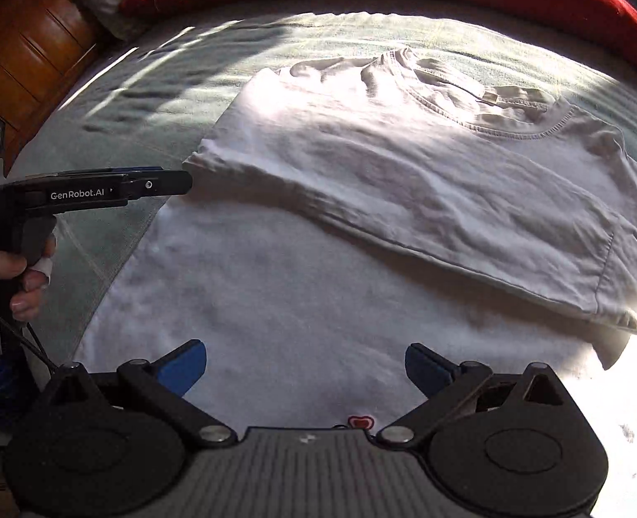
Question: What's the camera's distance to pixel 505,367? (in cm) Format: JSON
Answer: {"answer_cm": 14.7}

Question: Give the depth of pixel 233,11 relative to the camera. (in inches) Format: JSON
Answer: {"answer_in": 19.5}

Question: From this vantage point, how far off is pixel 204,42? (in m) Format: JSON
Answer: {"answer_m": 0.443}

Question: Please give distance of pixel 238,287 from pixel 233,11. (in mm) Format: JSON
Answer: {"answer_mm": 643}

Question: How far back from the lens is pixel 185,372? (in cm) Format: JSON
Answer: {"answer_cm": 10.5}

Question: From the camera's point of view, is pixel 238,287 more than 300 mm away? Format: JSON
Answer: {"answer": false}

